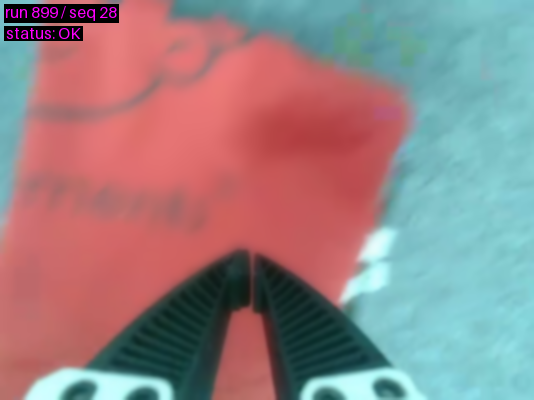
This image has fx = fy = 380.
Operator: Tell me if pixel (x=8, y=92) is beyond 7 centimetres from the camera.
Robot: Yes.
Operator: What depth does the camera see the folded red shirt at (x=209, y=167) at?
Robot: 19.3 centimetres.
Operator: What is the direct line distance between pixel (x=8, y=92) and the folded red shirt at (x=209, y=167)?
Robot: 10.0 centimetres.
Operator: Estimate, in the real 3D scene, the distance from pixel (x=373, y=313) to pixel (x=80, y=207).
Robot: 17.6 centimetres.
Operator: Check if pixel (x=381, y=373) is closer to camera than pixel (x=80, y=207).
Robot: Yes.
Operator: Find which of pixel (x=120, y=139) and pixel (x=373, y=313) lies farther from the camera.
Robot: Pixel (x=373, y=313).
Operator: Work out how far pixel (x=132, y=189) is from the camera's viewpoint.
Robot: 18.9 centimetres.
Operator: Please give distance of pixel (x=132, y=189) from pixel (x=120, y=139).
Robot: 2.5 centimetres.
